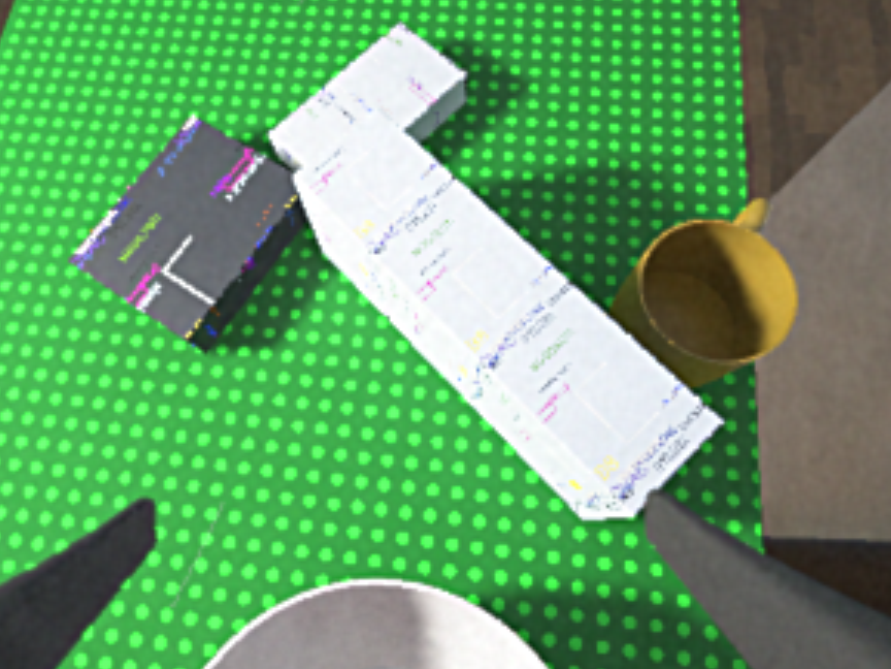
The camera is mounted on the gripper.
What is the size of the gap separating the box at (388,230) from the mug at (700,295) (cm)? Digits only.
2.2
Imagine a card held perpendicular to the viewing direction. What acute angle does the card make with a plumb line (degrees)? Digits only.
73
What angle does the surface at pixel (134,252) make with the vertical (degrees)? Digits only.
90
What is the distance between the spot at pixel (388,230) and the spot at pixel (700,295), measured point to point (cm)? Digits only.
19.4
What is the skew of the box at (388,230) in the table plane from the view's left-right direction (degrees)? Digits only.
46
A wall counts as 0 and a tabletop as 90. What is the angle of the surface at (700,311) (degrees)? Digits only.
90
